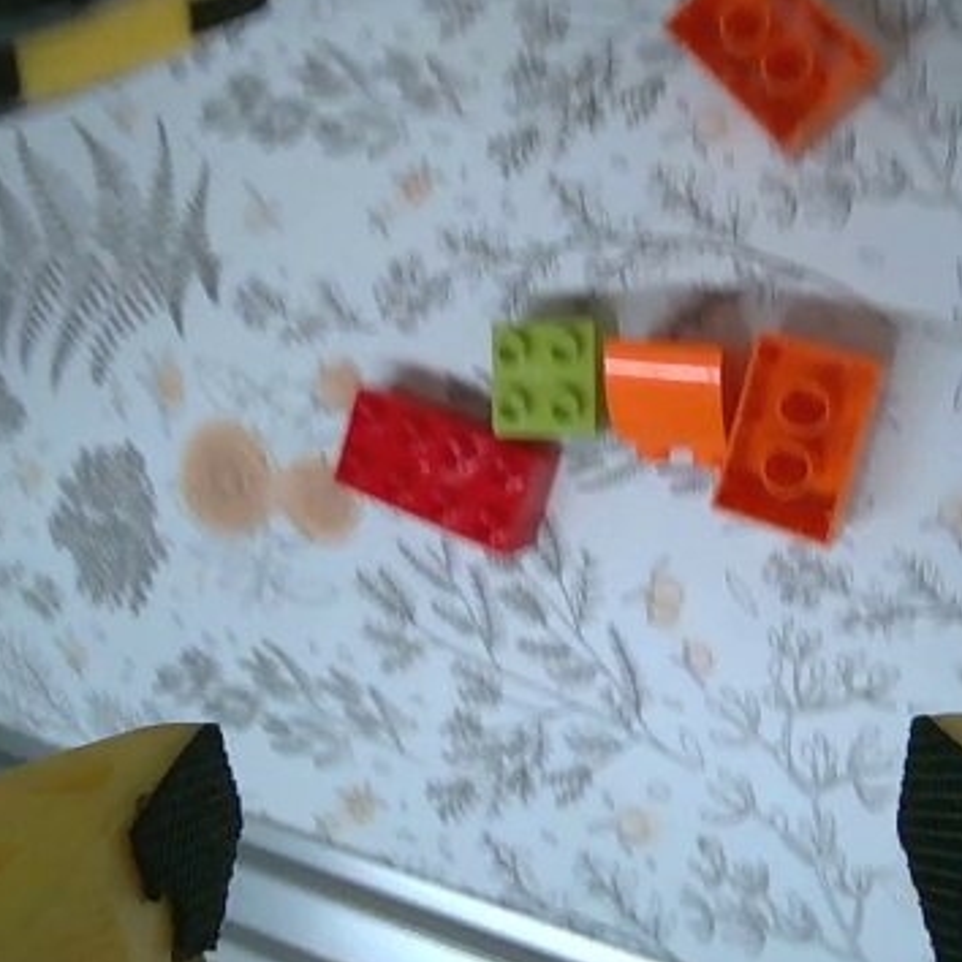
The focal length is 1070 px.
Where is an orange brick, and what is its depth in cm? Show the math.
Location: (800, 433)
Endpoints: (773, 526), (824, 349)
Size in the image = sqrt((824 - 773)**2 + (526 - 349)**2) = 184 px
Actual size ~ 4.6 cm
Depth = focal length * actual size / size in the image = 1070 * 4.6 / 184 = 26.8 cm
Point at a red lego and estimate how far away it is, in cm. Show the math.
Location: (419, 457)
Endpoints: (345, 437), (543, 505)
Size in the image = sqrt((543 - 345)**2 + (505 - 437)**2) = 209 px
Actual size ~ 6.5 cm
Depth = focal length * actual size / size in the image = 1070 * 6.5 / 209 = 33.3 cm
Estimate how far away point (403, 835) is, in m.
0.339
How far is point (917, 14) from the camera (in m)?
0.273
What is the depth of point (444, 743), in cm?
33.3
